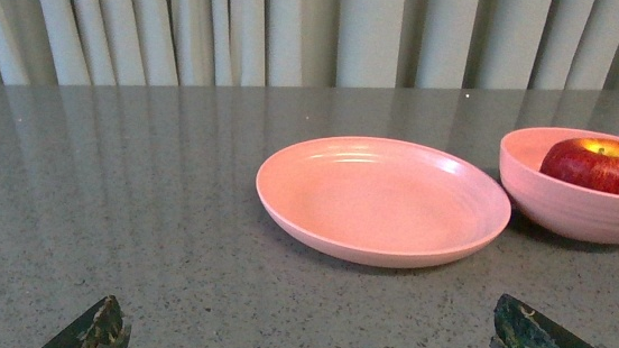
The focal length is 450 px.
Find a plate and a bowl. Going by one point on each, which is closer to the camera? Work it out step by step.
Plate: pixel (384, 202), depth ~ 37.4 cm
Bowl: pixel (564, 213), depth ~ 30.4 cm
Depths: 30.4 < 37.4
Closer: bowl
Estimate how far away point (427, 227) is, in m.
0.342
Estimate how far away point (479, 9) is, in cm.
67.1
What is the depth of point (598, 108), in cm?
62.9
